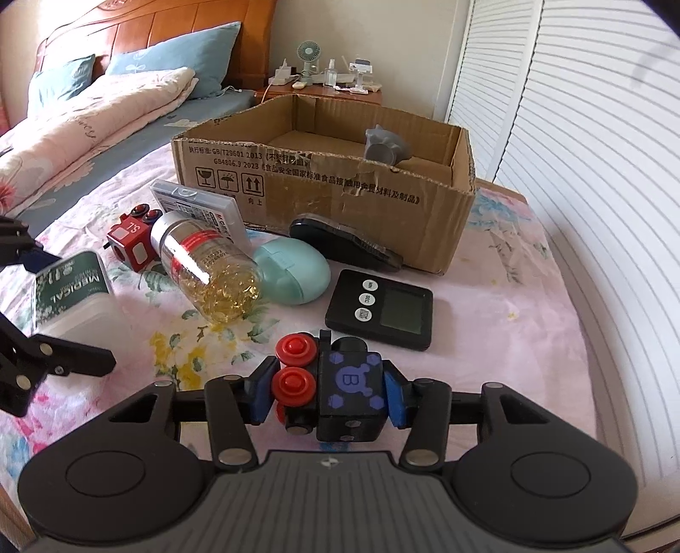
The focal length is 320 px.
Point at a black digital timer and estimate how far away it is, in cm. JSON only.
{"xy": [374, 308], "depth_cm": 20.4}
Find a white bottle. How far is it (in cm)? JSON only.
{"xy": [331, 75], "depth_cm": 109.3}
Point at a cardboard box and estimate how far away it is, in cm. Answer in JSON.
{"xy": [289, 156], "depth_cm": 21.1}
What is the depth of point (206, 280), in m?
0.171
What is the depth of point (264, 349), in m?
0.184
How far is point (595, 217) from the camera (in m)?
0.326
